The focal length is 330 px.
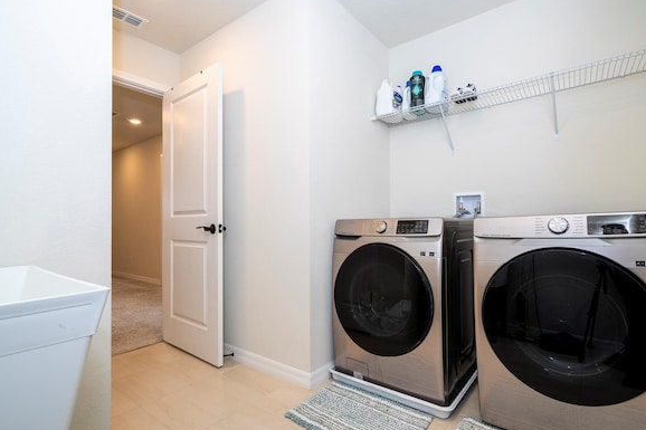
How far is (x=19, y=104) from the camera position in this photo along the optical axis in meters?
1.09

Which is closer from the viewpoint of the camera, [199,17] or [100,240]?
[100,240]

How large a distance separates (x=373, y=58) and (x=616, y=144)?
155 centimetres

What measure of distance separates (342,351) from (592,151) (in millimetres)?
1738

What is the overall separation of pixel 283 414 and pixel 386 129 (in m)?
1.94

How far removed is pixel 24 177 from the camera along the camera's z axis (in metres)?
1.10

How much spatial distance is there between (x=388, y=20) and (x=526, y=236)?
5.57 ft

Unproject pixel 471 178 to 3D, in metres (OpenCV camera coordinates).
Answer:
(0.98, -0.24, 2.11)

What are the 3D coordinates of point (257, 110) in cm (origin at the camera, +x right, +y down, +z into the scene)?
(-41, -66, 207)

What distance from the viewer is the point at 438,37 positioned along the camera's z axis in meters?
2.26

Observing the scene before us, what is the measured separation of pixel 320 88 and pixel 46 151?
127 centimetres

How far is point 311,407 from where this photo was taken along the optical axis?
1.54 metres

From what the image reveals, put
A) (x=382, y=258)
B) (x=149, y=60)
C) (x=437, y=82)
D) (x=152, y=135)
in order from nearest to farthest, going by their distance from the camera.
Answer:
(x=382, y=258) < (x=437, y=82) < (x=149, y=60) < (x=152, y=135)

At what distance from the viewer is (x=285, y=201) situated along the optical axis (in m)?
1.88

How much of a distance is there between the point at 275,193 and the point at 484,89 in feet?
4.69

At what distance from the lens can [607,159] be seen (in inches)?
65.9

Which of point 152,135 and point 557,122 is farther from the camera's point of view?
point 152,135

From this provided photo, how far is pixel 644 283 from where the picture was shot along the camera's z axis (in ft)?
3.43

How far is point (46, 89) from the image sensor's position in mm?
1146

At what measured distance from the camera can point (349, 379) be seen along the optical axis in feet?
5.67

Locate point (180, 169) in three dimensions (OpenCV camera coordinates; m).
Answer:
(-1.02, -0.33, 2.40)

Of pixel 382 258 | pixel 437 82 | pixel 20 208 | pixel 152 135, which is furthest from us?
pixel 152 135

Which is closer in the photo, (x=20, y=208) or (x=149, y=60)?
(x=20, y=208)
